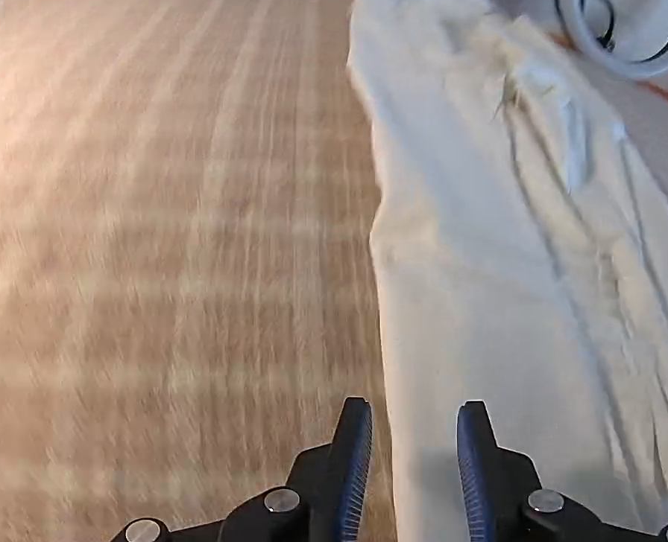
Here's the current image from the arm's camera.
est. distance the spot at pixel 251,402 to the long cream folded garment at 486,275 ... 12.2 cm
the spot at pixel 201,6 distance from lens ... 38.4 cm
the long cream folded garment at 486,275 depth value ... 21.0 cm
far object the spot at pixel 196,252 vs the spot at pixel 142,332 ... the spot at pixel 196,252
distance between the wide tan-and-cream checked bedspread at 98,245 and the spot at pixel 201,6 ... 30.6 cm
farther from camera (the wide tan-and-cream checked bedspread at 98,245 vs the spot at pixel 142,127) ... the spot at pixel 142,127
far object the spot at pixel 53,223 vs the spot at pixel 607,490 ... the spot at pixel 53,223
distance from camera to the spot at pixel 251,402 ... 16.9 cm
